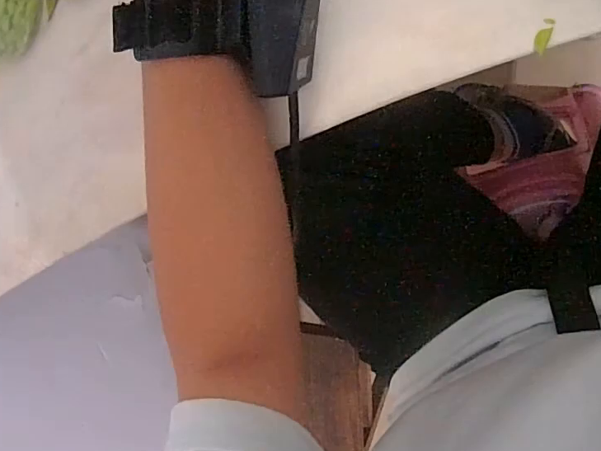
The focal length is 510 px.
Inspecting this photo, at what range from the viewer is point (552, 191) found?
49.0 centimetres

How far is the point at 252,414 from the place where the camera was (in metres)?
0.252

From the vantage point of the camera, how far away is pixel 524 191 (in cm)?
49.7

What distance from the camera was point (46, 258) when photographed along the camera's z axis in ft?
1.311

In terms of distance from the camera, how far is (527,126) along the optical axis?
607 mm

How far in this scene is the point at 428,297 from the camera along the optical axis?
1.459ft
